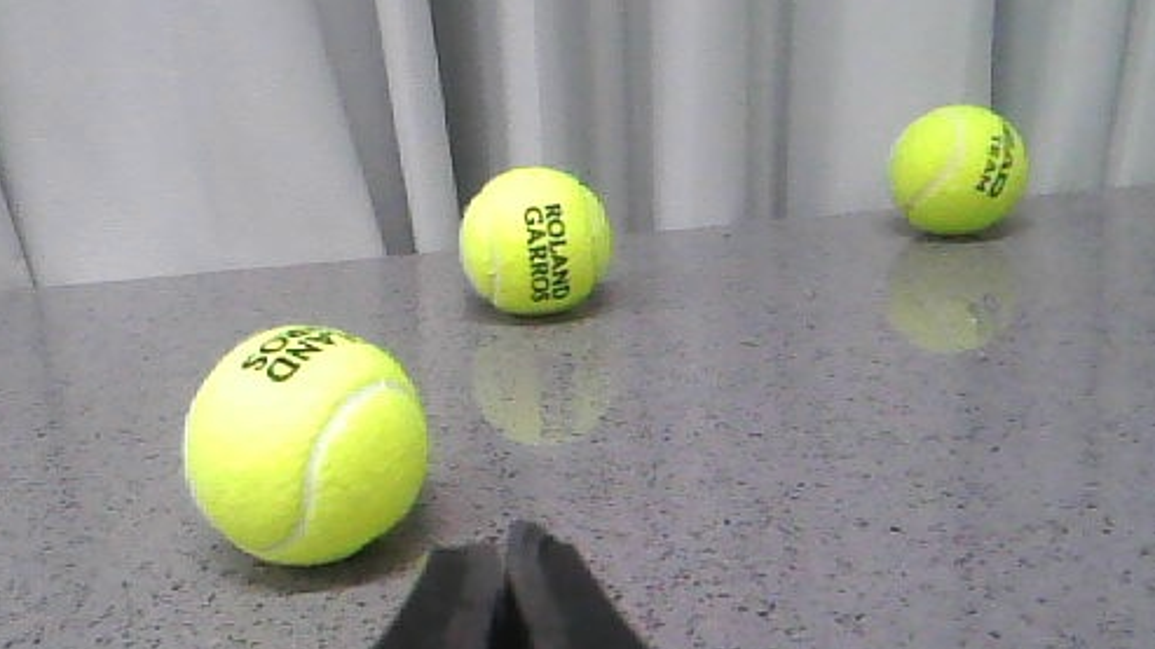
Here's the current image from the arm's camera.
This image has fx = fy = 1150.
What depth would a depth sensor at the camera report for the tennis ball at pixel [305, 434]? Around 30.2 centimetres
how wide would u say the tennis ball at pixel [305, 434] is Around 6.7 centimetres
